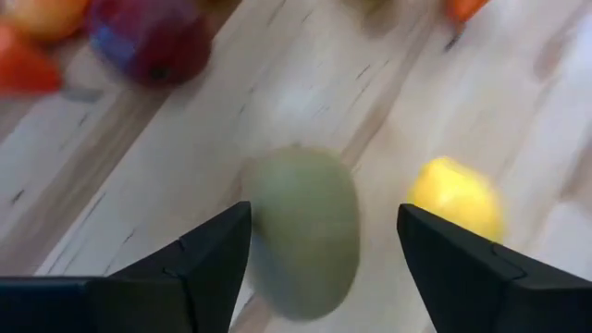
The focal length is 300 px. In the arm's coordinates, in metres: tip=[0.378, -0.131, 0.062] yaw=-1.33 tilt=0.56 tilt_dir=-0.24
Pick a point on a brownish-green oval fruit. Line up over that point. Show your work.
Brownish-green oval fruit: pixel (299, 181)
Spot straight below the gripper: (293, 218)
Gap right in the picture ≈ 0.003 m
Gap up in the picture ≈ 0.019 m
Picture right, in the arm's axes = (cos(yaw), sin(yaw)) = (cos(-1.33), sin(-1.33)) = (0.238, -0.971)
Picture up, in the arm's axes = (-sin(yaw), cos(yaw)) = (0.971, 0.238)
Move = gap right · picture right + gap up · picture up = 0.003 · (0.238, -0.971) + 0.019 · (0.971, 0.238) = (0.019, 0.002) m
Goal = tip + move = (0.378, -0.131) + (0.019, 0.002) = (0.397, -0.129) m
Distance to move = √(0.019² + 0.002²) = 0.019 m
Lined up before moving (within 0.02 m)? 0.019 < 0.02, so yes
